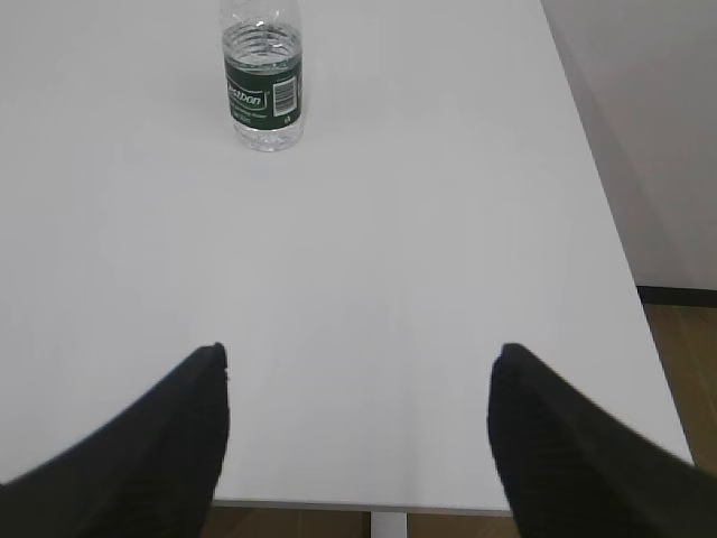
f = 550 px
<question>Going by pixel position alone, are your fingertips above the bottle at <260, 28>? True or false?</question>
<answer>false</answer>
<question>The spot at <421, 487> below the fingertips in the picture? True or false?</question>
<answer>true</answer>
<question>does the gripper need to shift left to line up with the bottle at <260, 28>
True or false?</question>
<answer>true</answer>
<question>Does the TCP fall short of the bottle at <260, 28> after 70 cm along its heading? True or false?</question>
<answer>false</answer>
